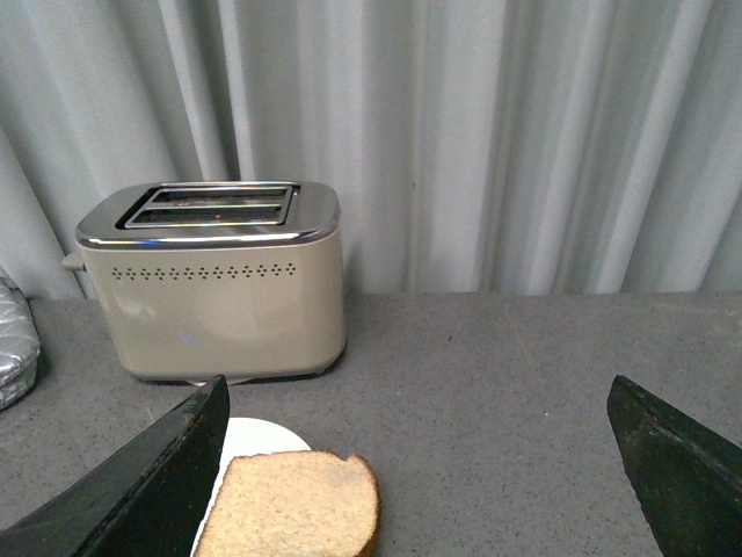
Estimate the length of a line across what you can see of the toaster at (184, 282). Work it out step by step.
True size ≈ 23.6 cm
Opposite edges: (94, 286), (340, 277)
Size in pixels = √((340 − 94)² + (286 − 277)²) = 246 px
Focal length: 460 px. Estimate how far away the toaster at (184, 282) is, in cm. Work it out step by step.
Depth = focal length × true size ÷ size in pixels = 460 × 23.6 ÷ 246 = 44.1 cm
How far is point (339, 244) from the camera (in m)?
0.466
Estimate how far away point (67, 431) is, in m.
0.454
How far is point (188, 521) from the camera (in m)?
0.082
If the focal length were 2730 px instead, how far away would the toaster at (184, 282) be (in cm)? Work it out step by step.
Depth = focal length × true size ÷ size in pixels = 2730 × 23.6 ÷ 246 = 261.9 cm
